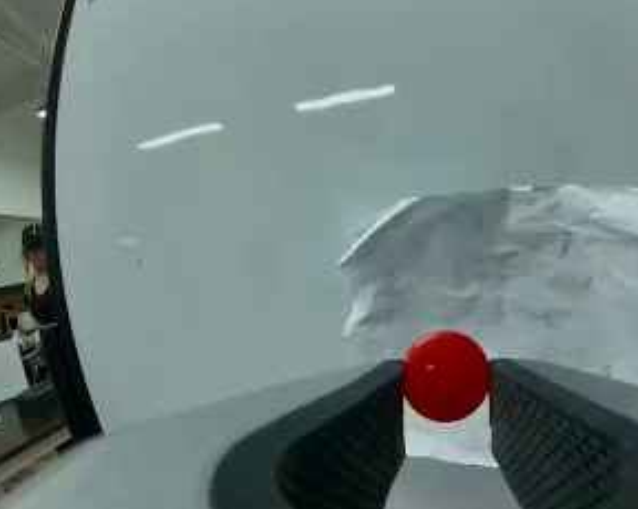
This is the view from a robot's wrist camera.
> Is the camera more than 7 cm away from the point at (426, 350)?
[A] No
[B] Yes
[B]
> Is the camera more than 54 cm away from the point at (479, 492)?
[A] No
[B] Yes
[A]
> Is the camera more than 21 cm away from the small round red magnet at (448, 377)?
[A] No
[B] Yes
[A]
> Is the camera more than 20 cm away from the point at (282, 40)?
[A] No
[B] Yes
[B]
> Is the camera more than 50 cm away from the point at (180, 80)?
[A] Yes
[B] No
[B]
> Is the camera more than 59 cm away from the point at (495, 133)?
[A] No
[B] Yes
[A]
